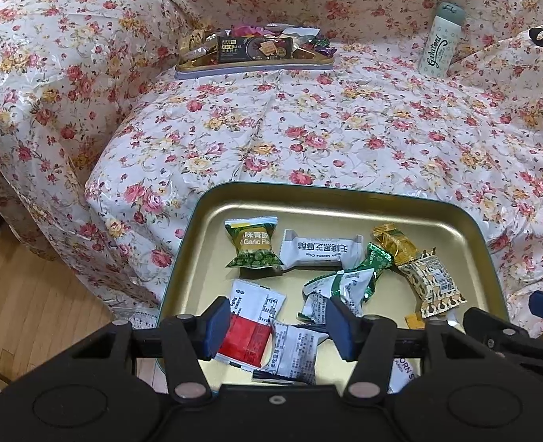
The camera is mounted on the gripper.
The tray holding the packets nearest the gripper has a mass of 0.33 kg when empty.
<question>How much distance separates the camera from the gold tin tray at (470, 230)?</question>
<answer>28.4 cm</answer>
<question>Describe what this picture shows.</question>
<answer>A black gripper is held over a tray of small snack packets resting on a flower-patterned cloth, with another filled tray and a pale green tube further back.</answer>
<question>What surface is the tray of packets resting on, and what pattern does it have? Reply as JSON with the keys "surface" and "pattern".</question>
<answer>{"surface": "cloth", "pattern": "floral"}</answer>
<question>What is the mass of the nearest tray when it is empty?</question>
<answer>The nearest tray has a mass of 0.33 kg when empty.</answer>
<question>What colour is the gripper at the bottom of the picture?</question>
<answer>Black</answer>
